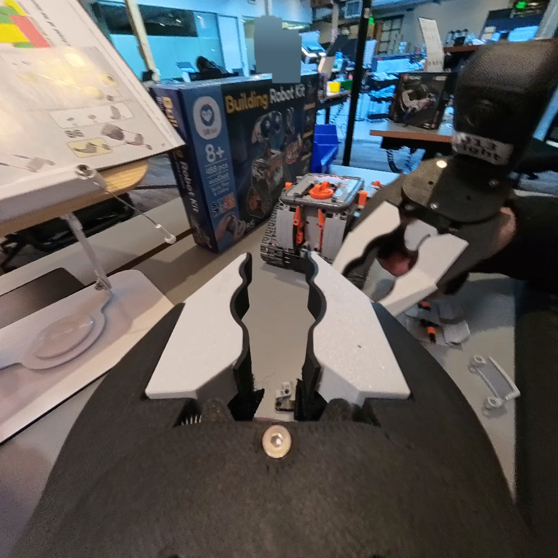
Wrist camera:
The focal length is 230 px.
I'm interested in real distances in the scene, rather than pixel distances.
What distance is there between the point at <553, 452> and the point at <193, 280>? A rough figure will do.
about 0.40 m

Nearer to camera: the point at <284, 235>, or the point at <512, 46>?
the point at <512, 46>

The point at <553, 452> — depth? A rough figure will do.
about 0.17 m

